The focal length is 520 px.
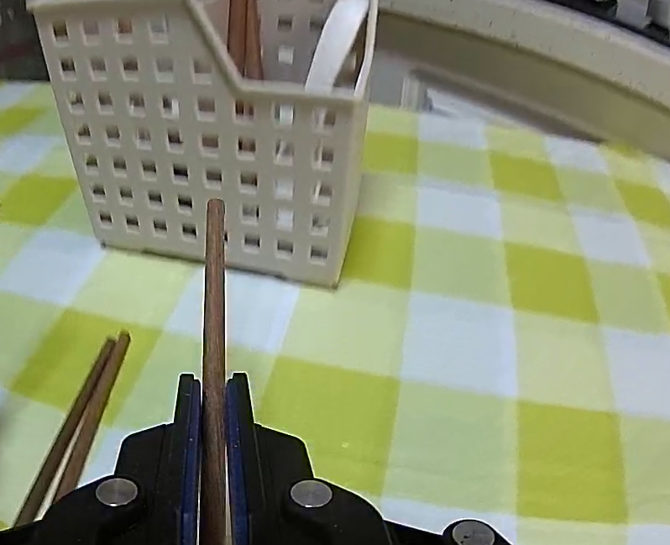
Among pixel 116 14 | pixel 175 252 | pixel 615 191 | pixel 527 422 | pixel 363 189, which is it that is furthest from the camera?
pixel 615 191

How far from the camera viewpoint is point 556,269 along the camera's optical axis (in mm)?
294

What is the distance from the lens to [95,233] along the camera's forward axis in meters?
0.270

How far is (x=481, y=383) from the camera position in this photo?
23.1cm

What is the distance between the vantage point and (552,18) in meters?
0.410

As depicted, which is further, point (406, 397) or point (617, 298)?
point (617, 298)

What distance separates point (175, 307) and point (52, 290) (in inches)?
2.86

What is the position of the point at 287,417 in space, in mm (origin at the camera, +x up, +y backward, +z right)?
(-60, -210, -18)

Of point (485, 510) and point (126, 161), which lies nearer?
point (485, 510)

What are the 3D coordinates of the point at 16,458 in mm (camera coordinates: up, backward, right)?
(-80, -176, -128)

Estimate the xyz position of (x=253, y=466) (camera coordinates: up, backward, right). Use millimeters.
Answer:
(-35, -88, -13)

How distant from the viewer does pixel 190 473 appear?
0.277ft

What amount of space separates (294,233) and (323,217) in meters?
0.017

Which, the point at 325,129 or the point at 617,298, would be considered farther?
the point at 617,298

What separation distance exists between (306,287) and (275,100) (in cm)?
10.3

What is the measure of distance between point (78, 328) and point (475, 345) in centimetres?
19.6

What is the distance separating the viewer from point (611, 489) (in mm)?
191

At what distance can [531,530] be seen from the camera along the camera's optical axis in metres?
0.178

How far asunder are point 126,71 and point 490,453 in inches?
8.89

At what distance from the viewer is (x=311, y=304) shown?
0.849 ft

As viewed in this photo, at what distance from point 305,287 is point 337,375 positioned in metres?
0.057

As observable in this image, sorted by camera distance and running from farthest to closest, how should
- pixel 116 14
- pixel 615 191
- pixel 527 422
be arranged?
1. pixel 615 191
2. pixel 527 422
3. pixel 116 14

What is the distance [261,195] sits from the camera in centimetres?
23.3
